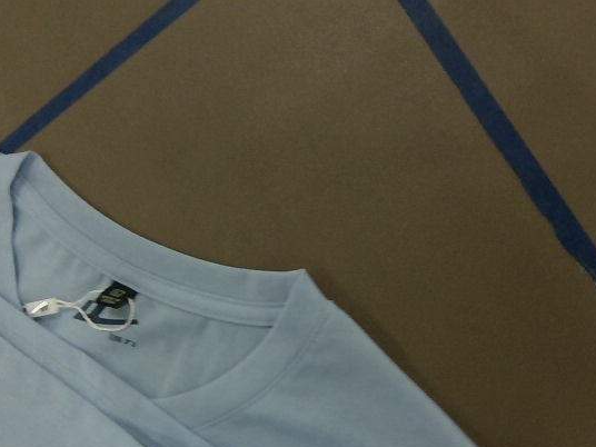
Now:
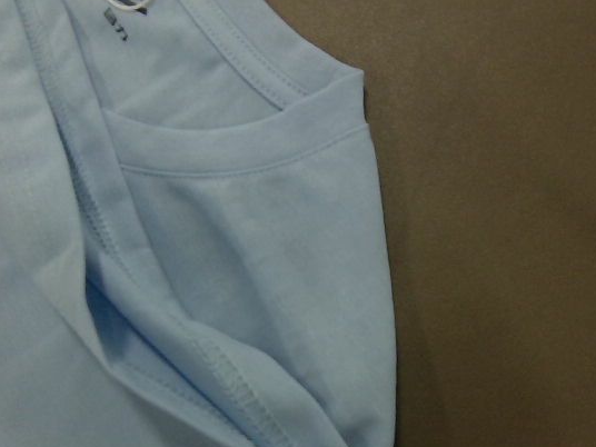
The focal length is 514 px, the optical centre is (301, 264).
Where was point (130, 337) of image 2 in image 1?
out of view
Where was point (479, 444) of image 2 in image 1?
out of view
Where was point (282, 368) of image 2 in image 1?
out of view
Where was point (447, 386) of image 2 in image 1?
out of view
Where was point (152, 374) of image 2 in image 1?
out of view
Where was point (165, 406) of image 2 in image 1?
out of view
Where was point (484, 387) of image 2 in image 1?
out of view
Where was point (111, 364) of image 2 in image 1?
out of view
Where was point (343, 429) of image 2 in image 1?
out of view
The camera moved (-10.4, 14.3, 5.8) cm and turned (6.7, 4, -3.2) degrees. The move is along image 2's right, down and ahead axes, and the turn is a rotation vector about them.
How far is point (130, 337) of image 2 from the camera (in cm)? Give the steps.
In image 1: out of view, so can't triangulate
Estimated depth ~ 18.1 cm
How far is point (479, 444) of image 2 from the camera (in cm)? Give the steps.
In image 1: out of view, so can't triangulate
Estimated depth ~ 15.5 cm
